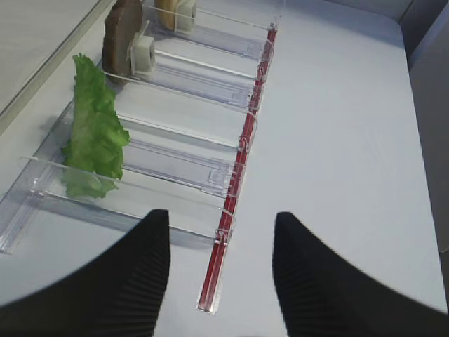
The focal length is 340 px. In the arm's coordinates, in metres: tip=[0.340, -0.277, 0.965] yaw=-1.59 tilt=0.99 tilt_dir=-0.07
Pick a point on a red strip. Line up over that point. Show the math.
Red strip: at (219, 250)
Where the gripper would land: (206, 318)
Error right in the image: about 0.009 m
Error up in the image: about 0.052 m
Image right, in the arm's axes = (cos(yaw), sin(yaw)) = (cos(-1.59), sin(-1.59)) = (-0.019, -1.000)
Image up, in the arm's axes = (-sin(yaw), cos(yaw)) = (1.000, -0.019)
Move = error right * image right + error up * image up = 0.009 * (-0.019, -1.000) + 0.052 * (1.000, -0.019) = (0.052, -0.010) m
New position = tip + move = (0.340, -0.277) + (0.052, -0.010) = (0.392, -0.287) m
Length of the move = sqrt(0.052^2 + (-0.010)^2) = 0.053 m
Lined up before the move (within 0.02 m)? 0.053 >= 0.02, so no
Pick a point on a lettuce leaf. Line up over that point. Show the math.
Lettuce leaf: at (94, 149)
Where the gripper would land: (206, 318)
Error right in the image: about -0.093 m
Error up in the image: about 0.110 m
Image right, in the arm's axes = (cos(yaw), sin(yaw)) = (cos(-1.59), sin(-1.59)) = (-0.019, -1.000)
Image up, in the arm's axes = (-sin(yaw), cos(yaw)) = (1.000, -0.019)
Move = error right * image right + error up * image up = -0.093 * (-0.019, -1.000) + 0.110 * (1.000, -0.019) = (0.112, 0.091) m
New position = tip + move = (0.340, -0.277) + (0.112, 0.091) = (0.452, -0.186) m
Length of the move = sqrt(0.112^2 + 0.091^2) = 0.144 m
Lined up before the move (within 0.02 m)? 0.144 >= 0.02, so no
